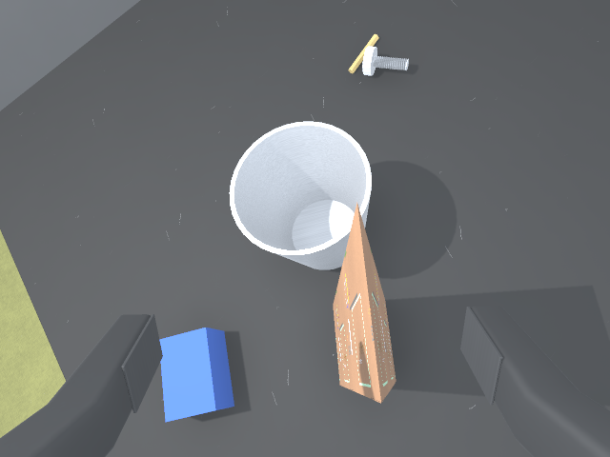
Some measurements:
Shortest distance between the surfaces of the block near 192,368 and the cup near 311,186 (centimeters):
7.7
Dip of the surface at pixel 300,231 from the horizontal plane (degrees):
0
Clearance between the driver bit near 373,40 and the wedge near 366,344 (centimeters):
20.9
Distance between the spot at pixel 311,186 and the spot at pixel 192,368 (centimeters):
16.0
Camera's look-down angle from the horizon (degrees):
67
